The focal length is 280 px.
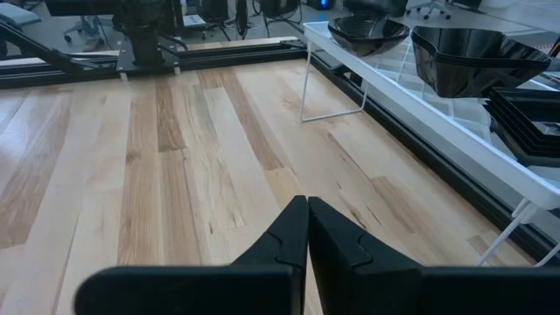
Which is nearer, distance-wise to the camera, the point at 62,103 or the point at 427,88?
the point at 427,88

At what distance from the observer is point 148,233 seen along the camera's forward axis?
0.304 meters

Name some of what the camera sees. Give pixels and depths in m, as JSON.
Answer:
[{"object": "rack", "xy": [420, 115], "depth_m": 0.228}]

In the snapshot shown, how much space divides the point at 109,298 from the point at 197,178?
0.346 metres

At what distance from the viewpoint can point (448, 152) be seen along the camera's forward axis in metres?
0.403

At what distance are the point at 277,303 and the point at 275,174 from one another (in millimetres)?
347

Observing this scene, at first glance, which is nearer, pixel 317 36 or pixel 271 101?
pixel 317 36

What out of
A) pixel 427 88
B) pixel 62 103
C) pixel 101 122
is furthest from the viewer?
pixel 62 103

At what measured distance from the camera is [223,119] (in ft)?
1.588

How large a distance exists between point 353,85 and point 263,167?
0.955ft

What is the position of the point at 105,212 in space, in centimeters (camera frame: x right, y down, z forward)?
(-19.9, 6.0, 32.3)

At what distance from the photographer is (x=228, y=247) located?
295 millimetres

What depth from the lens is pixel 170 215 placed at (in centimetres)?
32.3

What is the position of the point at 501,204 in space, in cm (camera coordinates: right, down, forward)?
(26.0, 5.2, 33.1)

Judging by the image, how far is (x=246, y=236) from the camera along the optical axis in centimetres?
30.5

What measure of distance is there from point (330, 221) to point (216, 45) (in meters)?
0.749

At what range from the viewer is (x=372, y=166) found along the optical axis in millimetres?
402

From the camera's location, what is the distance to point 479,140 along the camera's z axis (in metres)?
0.187
